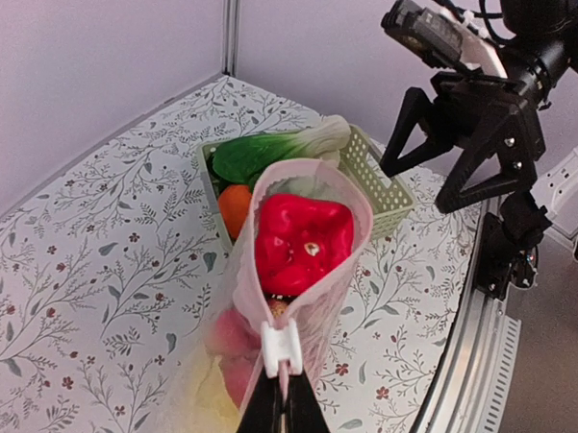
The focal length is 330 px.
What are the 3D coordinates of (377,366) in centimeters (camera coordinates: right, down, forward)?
(11.6, 19.6, 38.8)

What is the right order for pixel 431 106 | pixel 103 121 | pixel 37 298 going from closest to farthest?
pixel 431 106, pixel 37 298, pixel 103 121

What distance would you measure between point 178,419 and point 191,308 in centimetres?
14.6

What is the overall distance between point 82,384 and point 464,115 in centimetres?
49.5

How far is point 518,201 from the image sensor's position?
0.440 metres

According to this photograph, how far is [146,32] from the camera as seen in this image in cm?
55.7

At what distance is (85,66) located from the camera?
0.478 m

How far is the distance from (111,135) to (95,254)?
29.4 centimetres

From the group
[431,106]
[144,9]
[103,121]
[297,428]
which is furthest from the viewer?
[103,121]

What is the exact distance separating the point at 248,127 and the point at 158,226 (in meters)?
0.298

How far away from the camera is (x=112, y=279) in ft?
1.346

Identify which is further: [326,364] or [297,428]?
[326,364]

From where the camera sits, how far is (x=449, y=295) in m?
0.470

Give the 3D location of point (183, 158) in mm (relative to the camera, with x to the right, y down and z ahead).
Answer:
(-196, -107, 580)

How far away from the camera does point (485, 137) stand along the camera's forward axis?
6.87 inches

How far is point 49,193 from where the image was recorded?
484mm

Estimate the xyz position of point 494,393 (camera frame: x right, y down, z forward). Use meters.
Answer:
(0.301, 0.259, 0.368)

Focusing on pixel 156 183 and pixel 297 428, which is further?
pixel 156 183

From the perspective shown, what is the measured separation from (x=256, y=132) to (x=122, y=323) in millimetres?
445

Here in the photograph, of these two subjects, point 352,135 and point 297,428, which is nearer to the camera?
point 297,428

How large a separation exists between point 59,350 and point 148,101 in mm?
557

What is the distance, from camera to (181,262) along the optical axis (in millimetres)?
446

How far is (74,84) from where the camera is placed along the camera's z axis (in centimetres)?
47.8
